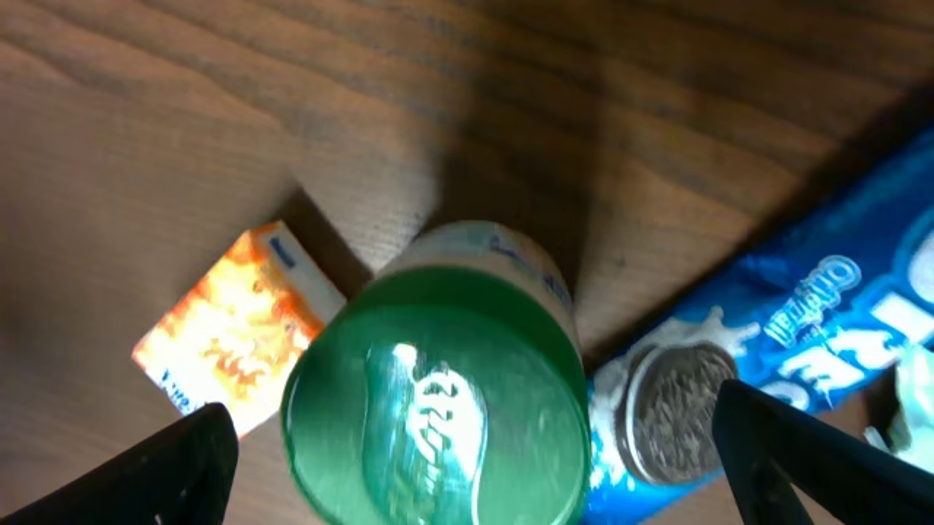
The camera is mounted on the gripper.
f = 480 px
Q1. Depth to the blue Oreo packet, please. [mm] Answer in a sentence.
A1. Relative to the camera, the blue Oreo packet sits at a depth of 135mm.

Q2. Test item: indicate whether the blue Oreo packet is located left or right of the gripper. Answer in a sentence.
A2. Relative to the end effector, the blue Oreo packet falls on the right.

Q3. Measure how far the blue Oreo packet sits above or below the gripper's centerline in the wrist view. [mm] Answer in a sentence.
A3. From the hand camera's perspective, the blue Oreo packet is offset from the gripper centerline by 3mm up.

